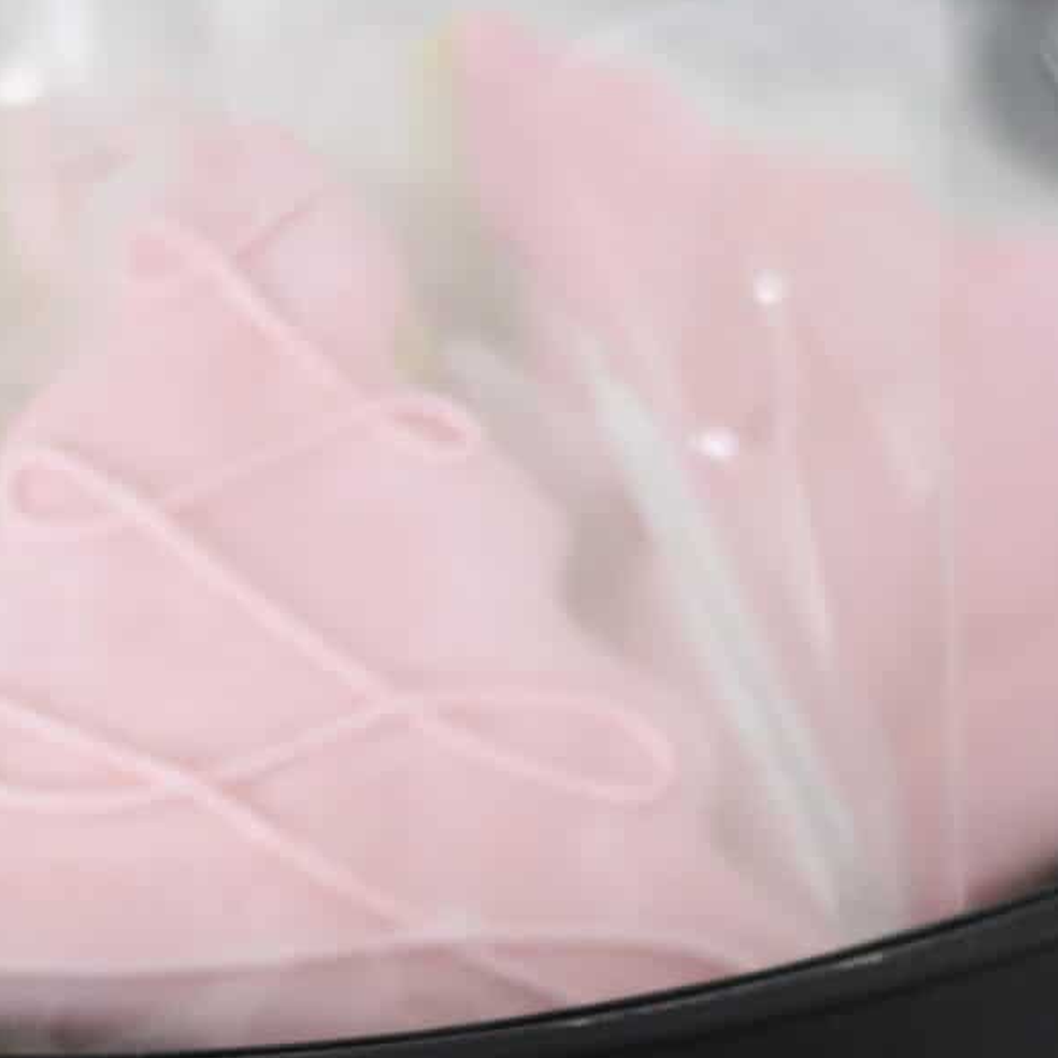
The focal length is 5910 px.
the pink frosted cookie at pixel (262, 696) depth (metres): 0.416
